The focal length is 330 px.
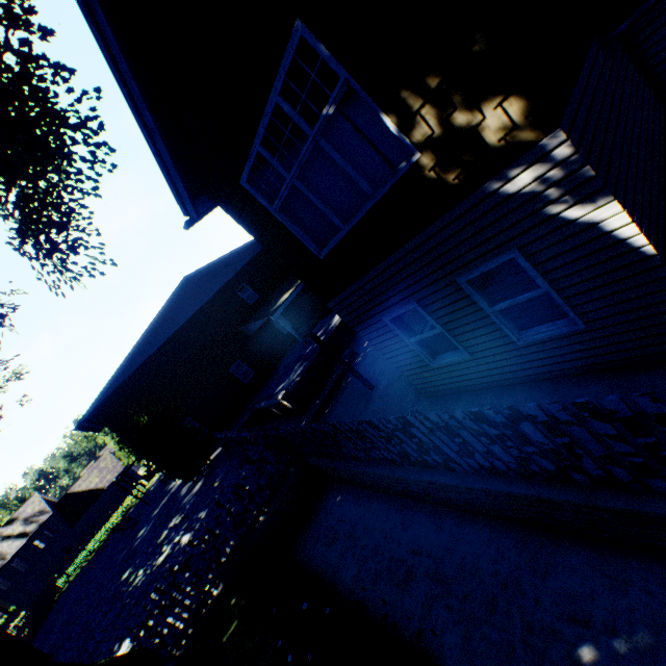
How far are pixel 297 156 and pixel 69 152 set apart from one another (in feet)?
33.8

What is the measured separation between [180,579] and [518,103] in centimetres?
1021

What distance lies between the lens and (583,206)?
3.72 m

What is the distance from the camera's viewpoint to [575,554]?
12.6ft

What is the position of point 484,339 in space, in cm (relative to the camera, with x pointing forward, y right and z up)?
(597, 271, -12)

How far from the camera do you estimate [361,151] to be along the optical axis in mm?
9453

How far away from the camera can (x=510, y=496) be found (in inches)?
160

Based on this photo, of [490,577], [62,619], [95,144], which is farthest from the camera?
[62,619]

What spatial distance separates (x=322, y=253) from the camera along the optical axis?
6.57 meters

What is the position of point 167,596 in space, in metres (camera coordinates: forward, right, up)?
(7.19, -3.58, -5.70)

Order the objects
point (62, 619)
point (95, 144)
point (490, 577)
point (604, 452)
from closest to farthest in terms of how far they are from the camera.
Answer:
point (604, 452), point (490, 577), point (95, 144), point (62, 619)

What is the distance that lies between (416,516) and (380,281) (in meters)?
4.35

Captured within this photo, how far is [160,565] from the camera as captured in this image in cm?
1277

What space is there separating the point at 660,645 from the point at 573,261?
3.87m

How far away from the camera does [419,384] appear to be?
8156 millimetres

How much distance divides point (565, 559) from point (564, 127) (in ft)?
15.7

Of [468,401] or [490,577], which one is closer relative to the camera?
[490,577]

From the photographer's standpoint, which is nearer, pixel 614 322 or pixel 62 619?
pixel 614 322

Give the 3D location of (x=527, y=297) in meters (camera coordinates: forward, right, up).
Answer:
(4.86, 2.83, 0.52)

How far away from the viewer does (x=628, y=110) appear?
4797 mm

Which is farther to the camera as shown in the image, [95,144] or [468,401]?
[95,144]

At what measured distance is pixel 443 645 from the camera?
14.0ft

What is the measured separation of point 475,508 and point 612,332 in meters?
3.19
